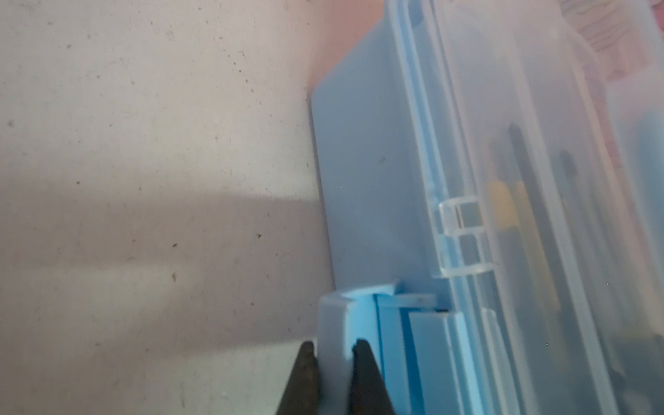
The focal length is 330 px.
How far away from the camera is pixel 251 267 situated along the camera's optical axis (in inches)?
5.56

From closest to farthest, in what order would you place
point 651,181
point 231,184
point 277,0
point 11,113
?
point 651,181 → point 11,113 → point 231,184 → point 277,0

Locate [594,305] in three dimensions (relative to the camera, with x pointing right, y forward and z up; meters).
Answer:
(0.067, 0.088, -0.023)

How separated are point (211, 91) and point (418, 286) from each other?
0.112 m

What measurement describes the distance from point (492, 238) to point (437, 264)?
0.057 ft

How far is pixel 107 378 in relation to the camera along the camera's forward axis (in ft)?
0.353

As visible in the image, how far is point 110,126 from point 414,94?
107mm

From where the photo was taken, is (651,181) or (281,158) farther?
(281,158)

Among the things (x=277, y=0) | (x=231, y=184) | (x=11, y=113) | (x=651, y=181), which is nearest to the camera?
(x=651, y=181)

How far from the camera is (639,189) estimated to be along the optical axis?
81 millimetres

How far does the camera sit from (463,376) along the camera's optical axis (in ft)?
0.319

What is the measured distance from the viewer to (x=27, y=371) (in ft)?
0.318

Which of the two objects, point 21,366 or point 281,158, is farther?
point 281,158

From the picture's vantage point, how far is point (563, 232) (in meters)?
0.090

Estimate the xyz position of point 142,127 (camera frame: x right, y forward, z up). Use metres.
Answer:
(-0.072, 0.123, 0.029)

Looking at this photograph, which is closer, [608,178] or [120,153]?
[608,178]

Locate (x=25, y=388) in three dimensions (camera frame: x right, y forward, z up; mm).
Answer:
(-85, 96, -46)

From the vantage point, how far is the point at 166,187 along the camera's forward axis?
0.411 ft

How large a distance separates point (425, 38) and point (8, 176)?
13.5 cm

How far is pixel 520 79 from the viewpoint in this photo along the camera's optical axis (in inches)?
3.78

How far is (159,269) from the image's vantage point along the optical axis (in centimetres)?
12.1

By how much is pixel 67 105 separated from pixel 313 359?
0.111 m

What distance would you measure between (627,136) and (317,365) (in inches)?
3.76
